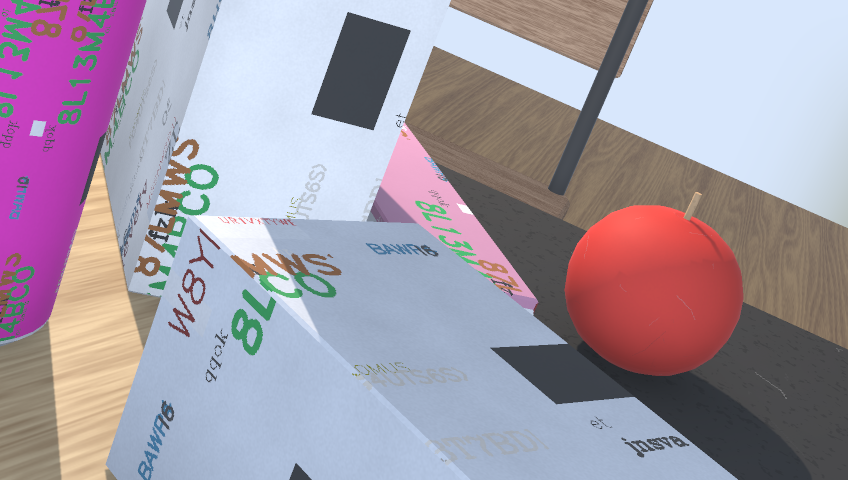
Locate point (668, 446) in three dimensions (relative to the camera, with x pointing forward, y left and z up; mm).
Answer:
(295, -51, -43)

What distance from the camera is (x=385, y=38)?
411 mm

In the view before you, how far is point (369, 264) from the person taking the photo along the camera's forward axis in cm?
32.6

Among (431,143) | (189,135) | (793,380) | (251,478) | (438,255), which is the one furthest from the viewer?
(431,143)

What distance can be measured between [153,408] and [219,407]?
1.01 inches

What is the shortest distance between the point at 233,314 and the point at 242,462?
0.103 ft

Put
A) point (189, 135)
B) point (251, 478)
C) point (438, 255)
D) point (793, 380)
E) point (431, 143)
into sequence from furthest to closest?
point (431, 143) > point (793, 380) > point (189, 135) > point (438, 255) > point (251, 478)

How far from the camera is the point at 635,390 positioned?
49.9cm

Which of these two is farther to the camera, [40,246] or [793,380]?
[793,380]

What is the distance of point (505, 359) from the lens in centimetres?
30.5

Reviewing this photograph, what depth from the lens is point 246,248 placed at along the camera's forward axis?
309 millimetres

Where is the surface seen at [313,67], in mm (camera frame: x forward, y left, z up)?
(409, 32, 50)

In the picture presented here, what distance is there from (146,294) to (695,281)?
185 millimetres

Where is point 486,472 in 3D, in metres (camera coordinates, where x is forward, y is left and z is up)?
(0.256, -0.011, -0.042)

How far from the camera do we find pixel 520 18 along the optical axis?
2173 mm

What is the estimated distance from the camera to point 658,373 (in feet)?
1.639

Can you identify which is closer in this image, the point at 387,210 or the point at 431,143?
the point at 387,210

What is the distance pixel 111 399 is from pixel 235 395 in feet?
0.256

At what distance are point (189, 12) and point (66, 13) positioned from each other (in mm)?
103

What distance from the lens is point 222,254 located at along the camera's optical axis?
0.305 meters

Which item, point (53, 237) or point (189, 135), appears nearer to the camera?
point (53, 237)

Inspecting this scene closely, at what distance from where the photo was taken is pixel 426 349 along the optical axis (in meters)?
0.295

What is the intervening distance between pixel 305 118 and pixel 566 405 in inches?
6.06
